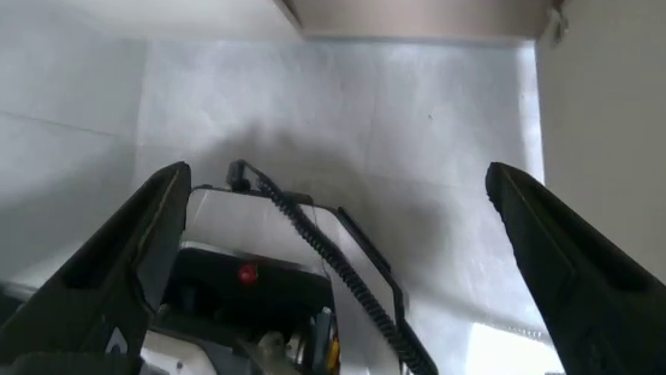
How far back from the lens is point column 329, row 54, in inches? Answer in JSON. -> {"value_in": 31.3}
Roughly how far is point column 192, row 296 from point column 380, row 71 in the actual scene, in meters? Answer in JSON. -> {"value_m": 0.530}
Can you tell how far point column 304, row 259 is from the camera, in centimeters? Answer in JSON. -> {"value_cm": 56.0}
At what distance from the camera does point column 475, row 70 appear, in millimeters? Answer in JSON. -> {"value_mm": 731}
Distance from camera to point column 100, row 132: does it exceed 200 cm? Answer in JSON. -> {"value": false}
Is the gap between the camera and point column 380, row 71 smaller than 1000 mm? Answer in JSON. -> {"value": true}
